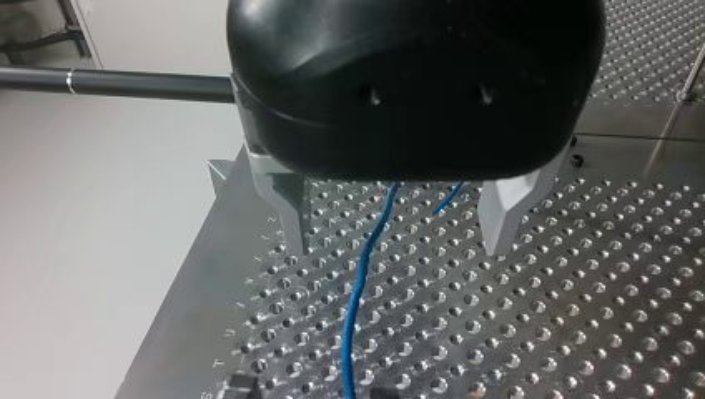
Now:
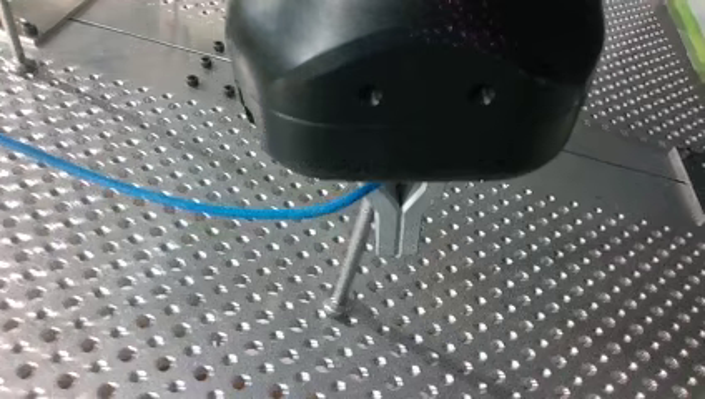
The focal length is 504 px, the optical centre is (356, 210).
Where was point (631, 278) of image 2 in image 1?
out of view
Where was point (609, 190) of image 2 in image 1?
out of view
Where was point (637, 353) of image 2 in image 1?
out of view
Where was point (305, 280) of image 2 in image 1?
out of view
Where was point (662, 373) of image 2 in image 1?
out of view
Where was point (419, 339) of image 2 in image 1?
out of view
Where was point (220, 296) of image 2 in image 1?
out of view
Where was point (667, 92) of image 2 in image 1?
out of view
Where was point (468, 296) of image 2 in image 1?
out of view
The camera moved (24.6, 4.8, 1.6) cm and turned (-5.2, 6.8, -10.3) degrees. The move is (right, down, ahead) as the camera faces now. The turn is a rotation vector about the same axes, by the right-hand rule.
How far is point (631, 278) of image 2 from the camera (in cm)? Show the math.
Match in image 1: out of view, so can't triangulate
Depth by eye ≈ 37.2 cm
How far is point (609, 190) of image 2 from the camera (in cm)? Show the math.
Match in image 1: out of view, so can't triangulate
Depth by eye ≈ 44.0 cm
